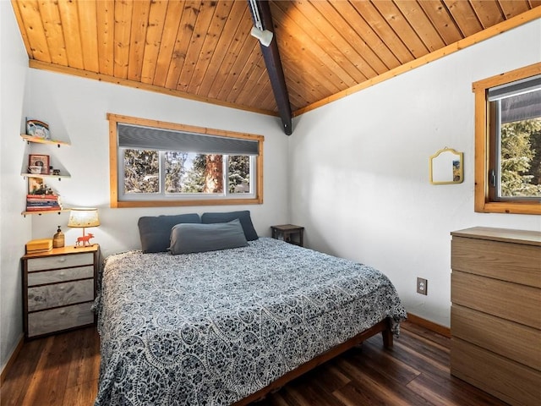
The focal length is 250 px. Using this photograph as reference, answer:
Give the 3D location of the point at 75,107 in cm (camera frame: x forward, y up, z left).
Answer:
(253, 95, 194)

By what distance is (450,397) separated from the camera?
4.88 feet

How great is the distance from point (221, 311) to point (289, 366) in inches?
19.3

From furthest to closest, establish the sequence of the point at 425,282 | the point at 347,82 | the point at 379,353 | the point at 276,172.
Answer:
the point at 276,172
the point at 347,82
the point at 425,282
the point at 379,353

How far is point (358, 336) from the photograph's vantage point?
1.77m

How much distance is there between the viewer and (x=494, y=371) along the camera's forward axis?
150cm

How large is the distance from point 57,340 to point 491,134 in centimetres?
383

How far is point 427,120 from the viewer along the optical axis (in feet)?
7.46

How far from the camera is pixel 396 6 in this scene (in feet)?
6.47

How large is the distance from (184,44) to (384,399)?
10.8 feet

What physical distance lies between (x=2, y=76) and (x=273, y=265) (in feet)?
7.50

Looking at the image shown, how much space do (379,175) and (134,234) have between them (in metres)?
2.73

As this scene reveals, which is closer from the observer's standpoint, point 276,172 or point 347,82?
point 347,82

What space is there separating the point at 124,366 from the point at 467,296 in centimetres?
193

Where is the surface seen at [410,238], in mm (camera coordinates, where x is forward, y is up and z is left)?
(2422, -335, -1334)

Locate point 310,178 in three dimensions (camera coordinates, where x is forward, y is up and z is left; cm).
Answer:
(356, 34, -56)

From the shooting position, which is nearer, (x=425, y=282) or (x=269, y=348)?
(x=269, y=348)

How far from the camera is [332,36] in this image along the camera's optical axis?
2.42 metres

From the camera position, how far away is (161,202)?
298 centimetres

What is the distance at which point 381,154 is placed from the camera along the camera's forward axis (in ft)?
8.70

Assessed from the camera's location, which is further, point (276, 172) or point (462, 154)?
point (276, 172)

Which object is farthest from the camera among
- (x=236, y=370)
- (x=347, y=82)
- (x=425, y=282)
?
(x=347, y=82)

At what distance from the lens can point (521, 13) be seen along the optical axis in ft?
5.66
